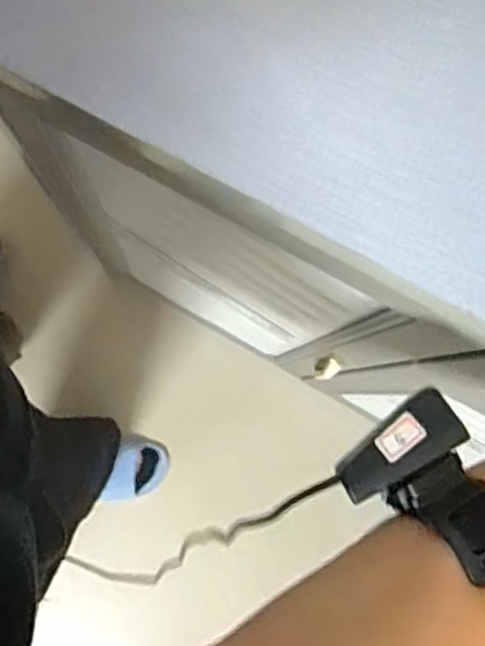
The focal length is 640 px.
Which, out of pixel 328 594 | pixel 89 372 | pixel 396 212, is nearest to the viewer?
pixel 328 594

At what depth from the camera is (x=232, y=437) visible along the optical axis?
126.8 cm

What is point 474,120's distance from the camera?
1.256 feet

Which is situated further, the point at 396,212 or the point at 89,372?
the point at 89,372

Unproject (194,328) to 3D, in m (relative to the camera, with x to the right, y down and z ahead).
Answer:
(-0.097, 0.001, 1.315)

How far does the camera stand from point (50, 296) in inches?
50.75

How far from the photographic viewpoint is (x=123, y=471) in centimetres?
122.5

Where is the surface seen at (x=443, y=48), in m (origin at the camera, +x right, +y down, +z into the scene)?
(0.128, -0.174, 0.388)

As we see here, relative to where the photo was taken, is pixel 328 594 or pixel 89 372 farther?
pixel 89 372

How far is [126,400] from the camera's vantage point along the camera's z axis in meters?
1.305

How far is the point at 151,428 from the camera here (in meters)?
1.294

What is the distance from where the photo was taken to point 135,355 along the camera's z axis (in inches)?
51.84

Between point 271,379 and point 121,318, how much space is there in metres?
0.318

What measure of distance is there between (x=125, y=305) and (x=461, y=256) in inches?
39.66

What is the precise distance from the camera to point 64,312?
4.264 ft

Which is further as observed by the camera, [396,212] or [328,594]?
[396,212]

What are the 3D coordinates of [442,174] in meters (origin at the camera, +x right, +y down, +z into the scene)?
(0.118, -0.089, 0.378)

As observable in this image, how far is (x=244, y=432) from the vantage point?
126.4 cm

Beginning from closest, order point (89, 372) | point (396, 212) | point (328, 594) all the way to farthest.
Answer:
1. point (328, 594)
2. point (396, 212)
3. point (89, 372)

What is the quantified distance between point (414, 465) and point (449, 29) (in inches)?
10.30

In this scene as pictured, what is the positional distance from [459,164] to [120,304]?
1.007 m

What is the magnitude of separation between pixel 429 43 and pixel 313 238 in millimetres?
149

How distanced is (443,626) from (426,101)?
0.268m
